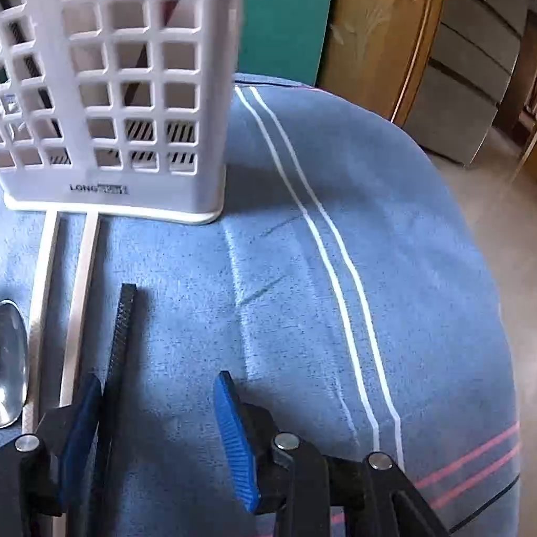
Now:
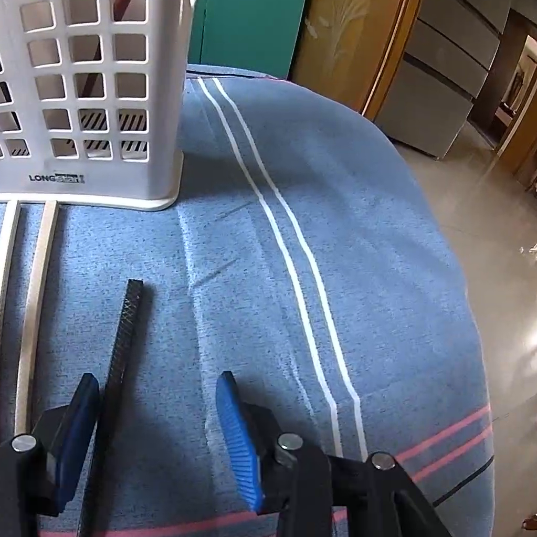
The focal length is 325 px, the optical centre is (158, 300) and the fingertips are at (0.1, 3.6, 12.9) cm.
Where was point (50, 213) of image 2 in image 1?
[92, 225]
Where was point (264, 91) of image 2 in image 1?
[302, 101]
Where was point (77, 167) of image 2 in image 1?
[121, 178]
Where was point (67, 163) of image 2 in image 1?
[111, 173]
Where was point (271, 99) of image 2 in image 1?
[309, 110]
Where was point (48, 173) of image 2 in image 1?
[90, 183]
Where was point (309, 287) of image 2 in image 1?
[354, 305]
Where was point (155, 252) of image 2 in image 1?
[202, 268]
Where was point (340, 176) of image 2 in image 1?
[380, 190]
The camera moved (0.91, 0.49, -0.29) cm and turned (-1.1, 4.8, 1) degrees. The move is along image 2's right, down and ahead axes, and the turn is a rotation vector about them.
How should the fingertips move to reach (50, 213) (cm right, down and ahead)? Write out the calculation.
In image 1: (92, 225)
Lens distortion: too large to triangulate
Depth ≈ 16.8 cm
Right of the camera ≈ -6.0 cm
Down from the camera ≈ -4.8 cm
From the fingertips = (right, down, depth) - fingertips = (-6.0, -4.8, 16.8) - (0.1, 3.6, 12.9) = (-6.1, -8.4, 3.9) cm
Between the fingers? no
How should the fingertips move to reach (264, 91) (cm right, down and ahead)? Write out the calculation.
In image 1: (302, 101)
Lens distortion: too large to triangulate
Depth ≈ 23.9 cm
Right of the camera ≈ 9.6 cm
Down from the camera ≈ -19.0 cm
From the fingertips = (right, down, depth) - fingertips = (9.6, -19.0, 23.9) - (0.1, 3.6, 12.9) = (9.5, -22.6, 11.0) cm
Between the fingers? no
